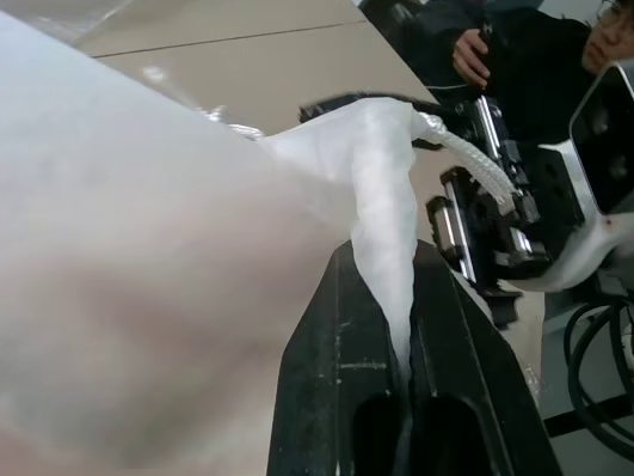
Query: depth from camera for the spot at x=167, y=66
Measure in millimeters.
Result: The camera is 303 millimeters from the spot at x=167, y=66.
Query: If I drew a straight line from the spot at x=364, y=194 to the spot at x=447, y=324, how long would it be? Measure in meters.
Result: Close to 0.026 meters.
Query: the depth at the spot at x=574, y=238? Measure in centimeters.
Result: Its depth is about 18.2 centimeters.
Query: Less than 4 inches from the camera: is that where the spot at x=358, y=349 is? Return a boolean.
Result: true
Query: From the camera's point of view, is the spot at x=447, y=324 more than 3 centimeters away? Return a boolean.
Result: true
